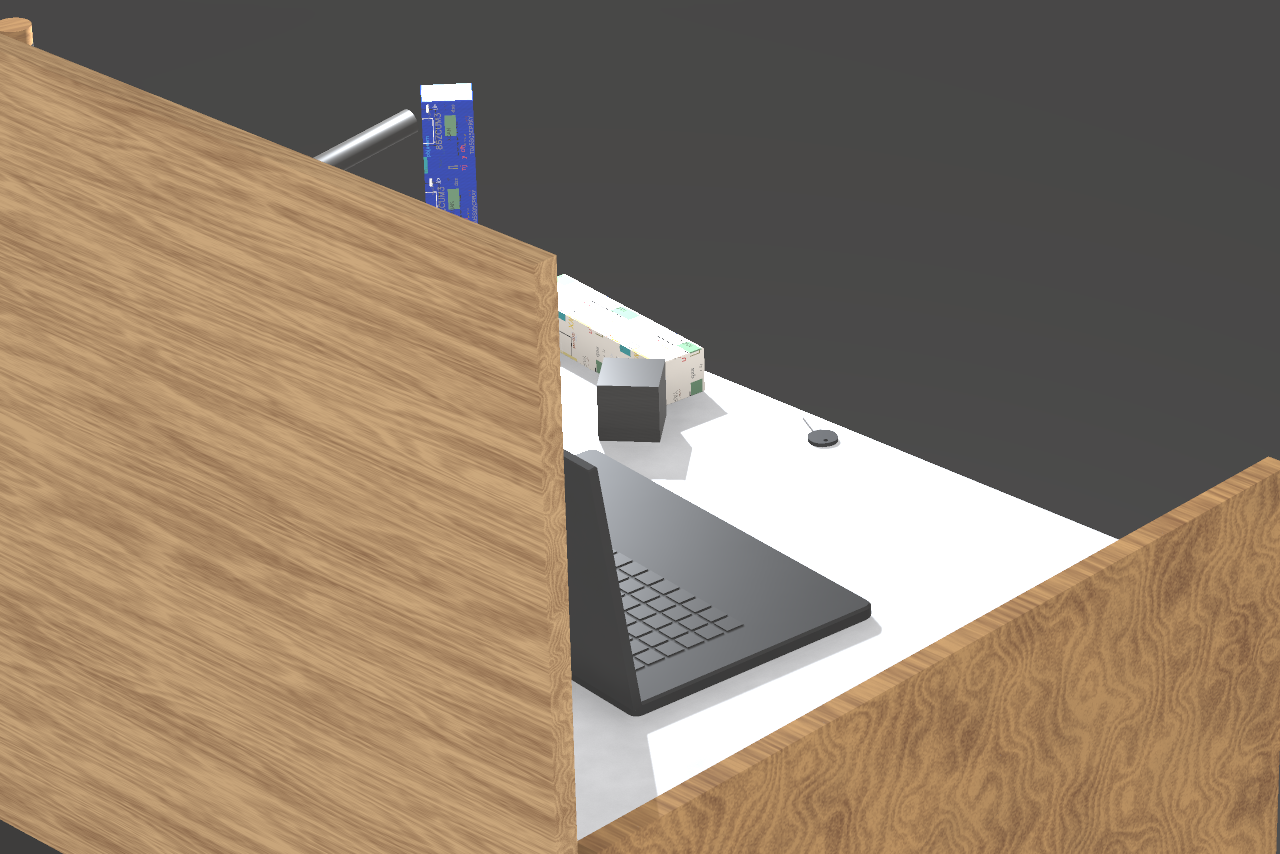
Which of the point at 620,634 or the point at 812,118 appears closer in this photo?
the point at 620,634

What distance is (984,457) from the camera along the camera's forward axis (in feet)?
19.195

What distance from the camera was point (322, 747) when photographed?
3.616 metres

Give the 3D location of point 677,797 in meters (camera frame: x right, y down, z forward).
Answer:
(0.025, 0.248, 3.563)

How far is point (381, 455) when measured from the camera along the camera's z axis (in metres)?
3.455

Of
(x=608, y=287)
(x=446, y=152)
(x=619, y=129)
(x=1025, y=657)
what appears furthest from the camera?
(x=619, y=129)

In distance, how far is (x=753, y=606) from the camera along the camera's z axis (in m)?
4.003

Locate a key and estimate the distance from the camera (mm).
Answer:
(819, 434), 4270 mm

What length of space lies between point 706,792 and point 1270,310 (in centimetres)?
270.7

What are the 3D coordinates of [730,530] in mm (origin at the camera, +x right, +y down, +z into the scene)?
(70, 80, 4111)

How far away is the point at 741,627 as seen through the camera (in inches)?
156.47

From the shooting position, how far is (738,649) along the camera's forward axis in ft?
12.943

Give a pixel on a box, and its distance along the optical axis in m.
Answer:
(624, 337), 4.354 m

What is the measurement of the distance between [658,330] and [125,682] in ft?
2.490

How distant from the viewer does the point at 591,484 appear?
3767 mm

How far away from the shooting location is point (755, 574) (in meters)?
4.047

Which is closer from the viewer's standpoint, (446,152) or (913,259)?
(446,152)

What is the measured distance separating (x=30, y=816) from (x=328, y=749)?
38.7cm

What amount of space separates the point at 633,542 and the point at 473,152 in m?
0.497
